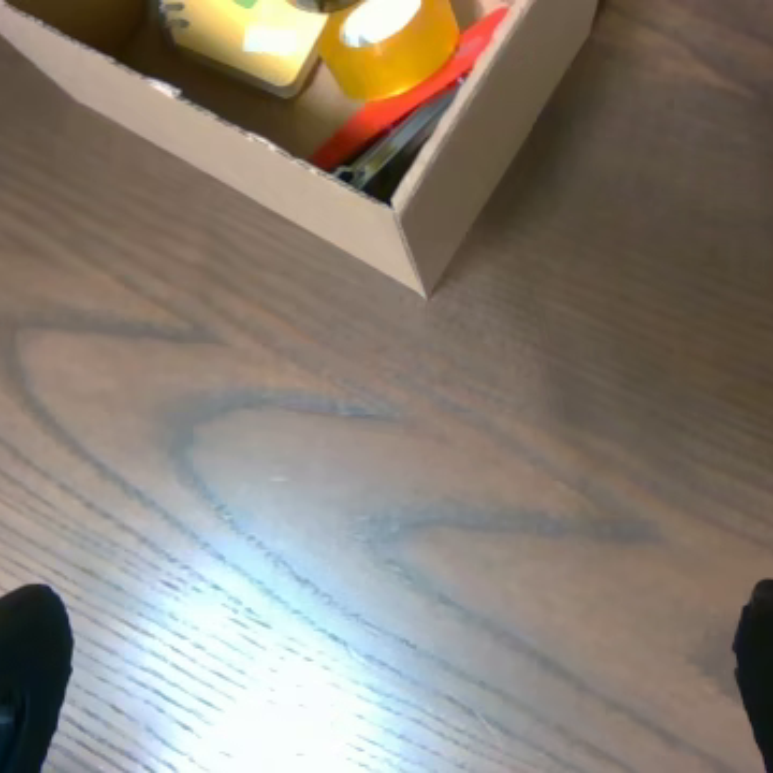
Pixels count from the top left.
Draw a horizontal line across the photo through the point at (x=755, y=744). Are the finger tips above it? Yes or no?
Yes
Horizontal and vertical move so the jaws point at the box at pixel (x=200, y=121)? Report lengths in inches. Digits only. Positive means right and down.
[-2.3, -2.2]
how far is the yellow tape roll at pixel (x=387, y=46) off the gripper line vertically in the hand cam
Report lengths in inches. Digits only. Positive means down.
-3.1
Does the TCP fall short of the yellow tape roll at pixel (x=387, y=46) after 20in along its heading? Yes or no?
No
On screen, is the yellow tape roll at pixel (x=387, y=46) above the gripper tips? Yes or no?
Yes
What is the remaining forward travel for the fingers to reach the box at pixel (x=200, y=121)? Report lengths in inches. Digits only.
6.0
